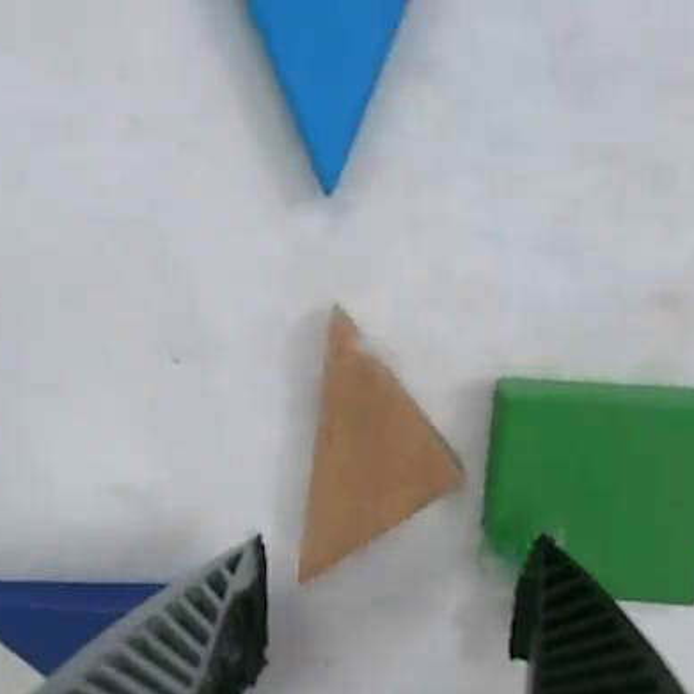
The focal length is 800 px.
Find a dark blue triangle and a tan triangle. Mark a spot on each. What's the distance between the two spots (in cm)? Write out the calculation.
Dark blue triangle: pixel (43, 622), depth ≈ 14.3 cm
Tan triangle: pixel (382, 460), depth ≈ 13.1 cm
Difference across the image ≈ 6.6 cm
Depth difference = 14.3 - 13.1 = 1.2 cm
Total distance = √(difference across the image² + depth difference²) = √(6.6² + 1.2²) = 6.7 cm
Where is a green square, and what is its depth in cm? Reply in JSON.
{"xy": [616, 469], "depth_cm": 12.5}
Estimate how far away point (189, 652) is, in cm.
10.0
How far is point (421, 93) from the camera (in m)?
0.11
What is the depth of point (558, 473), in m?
0.13
